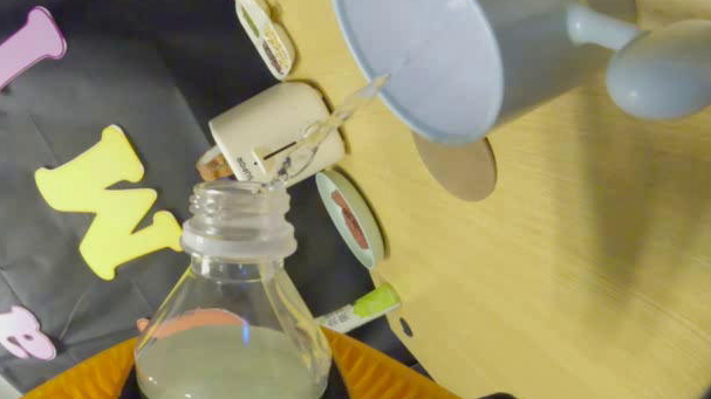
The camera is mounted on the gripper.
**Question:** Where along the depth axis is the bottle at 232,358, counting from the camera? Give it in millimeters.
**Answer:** It's about 92 mm away.

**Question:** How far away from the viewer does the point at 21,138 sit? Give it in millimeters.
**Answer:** 595 mm or so.

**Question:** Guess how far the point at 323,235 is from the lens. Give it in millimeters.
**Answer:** That's 874 mm.

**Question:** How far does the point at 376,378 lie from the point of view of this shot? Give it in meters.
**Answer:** 0.107 m.

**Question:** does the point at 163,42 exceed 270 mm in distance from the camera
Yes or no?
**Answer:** Yes

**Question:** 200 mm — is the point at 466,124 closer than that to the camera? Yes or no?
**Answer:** Yes

